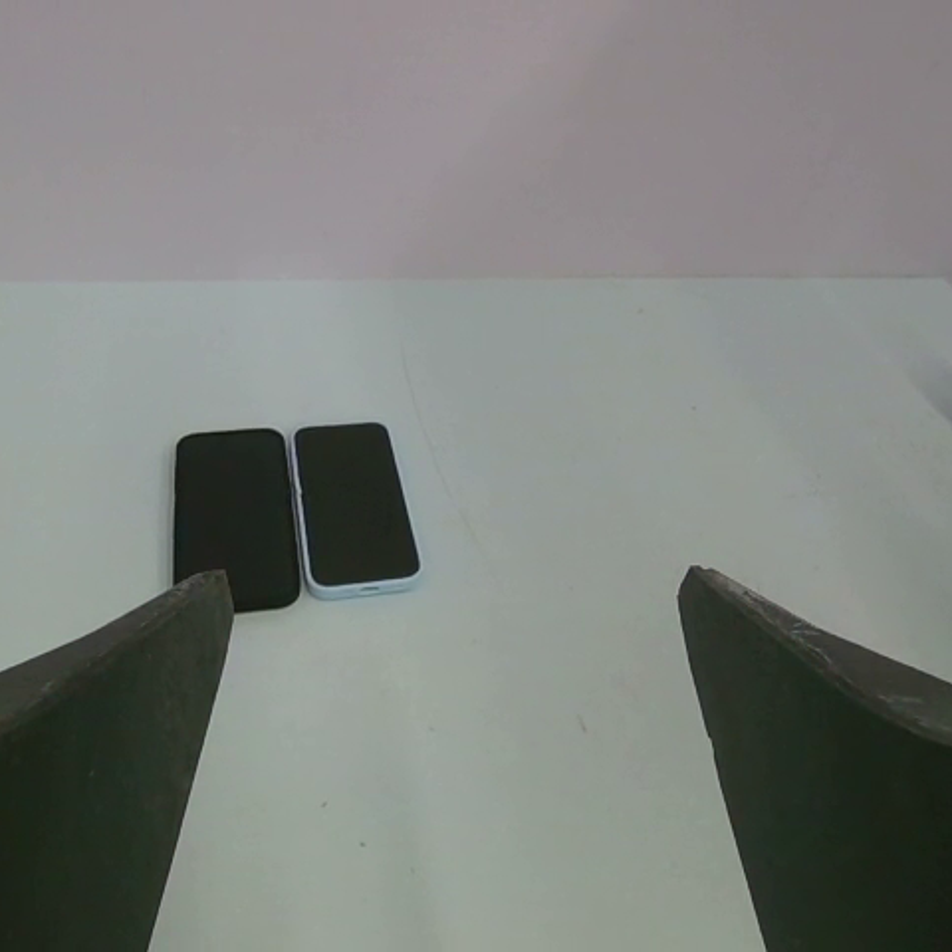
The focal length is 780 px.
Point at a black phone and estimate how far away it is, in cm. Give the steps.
Pixel: (235, 514)
Edges: (173, 526), (294, 517)
Size in the image = √((294 − 173)² + (526 − 517)²) = 121 px
Real size ≈ 7.7 cm
Depth = focal length × real size ÷ size in the image = 780 × 7.7 ÷ 121 = 49.6 cm
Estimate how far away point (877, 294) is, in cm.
85.9
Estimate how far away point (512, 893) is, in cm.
38.6
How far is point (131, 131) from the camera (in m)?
0.592
